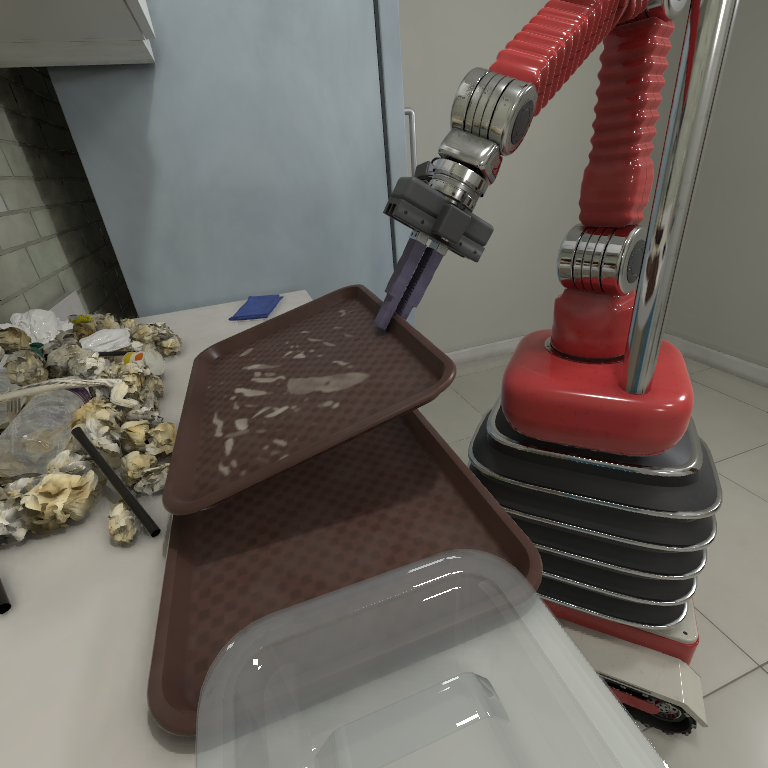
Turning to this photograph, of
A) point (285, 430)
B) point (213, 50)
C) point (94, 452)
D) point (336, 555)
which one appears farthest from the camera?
point (213, 50)

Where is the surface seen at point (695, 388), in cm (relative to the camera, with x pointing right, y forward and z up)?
(168.0, 228.2, -2.4)

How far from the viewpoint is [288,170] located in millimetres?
1175

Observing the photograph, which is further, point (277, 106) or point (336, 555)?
point (277, 106)

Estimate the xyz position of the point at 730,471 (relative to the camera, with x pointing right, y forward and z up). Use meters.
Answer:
(1.396, 1.704, -0.353)

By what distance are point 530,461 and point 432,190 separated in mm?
626

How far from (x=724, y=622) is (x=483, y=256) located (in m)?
2.008

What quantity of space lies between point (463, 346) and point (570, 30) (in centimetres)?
229.7

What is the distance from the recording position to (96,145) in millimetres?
1020

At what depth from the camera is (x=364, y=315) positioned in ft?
2.106

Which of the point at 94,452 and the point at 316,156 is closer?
the point at 94,452

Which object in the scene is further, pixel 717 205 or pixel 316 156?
pixel 717 205

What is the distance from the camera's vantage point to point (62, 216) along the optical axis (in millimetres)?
1167

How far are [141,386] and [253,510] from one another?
372mm

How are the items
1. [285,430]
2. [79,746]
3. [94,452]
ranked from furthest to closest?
[94,452]
[285,430]
[79,746]

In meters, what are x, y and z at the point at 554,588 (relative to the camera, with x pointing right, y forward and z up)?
(0.409, 1.015, -0.491)

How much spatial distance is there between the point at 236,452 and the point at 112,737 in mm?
231

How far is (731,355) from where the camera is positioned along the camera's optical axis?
2.366m

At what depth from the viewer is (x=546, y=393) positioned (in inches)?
30.16

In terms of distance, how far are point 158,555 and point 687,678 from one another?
115.2 cm

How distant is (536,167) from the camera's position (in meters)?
2.421

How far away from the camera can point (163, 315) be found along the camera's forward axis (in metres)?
1.162

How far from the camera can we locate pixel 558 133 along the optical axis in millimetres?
2381
